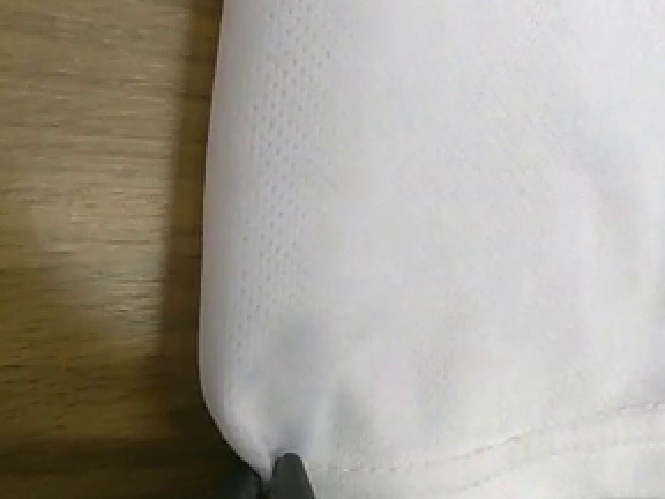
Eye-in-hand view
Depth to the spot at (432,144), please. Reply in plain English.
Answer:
Maybe 14.4 cm.
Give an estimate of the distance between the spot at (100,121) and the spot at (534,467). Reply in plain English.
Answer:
roughly 10.6 cm
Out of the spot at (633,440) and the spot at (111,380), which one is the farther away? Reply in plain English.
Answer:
The spot at (633,440) sits farther back.
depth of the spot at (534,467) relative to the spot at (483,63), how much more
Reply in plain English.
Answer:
Something like 2.8 cm.
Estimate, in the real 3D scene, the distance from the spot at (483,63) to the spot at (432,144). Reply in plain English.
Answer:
My estimate is 1.5 cm.
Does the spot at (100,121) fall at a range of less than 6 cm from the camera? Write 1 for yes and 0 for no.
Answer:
0
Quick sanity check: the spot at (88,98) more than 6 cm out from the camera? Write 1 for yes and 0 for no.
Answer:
1
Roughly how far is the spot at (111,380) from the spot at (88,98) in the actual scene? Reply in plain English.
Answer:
4.0 cm or so.
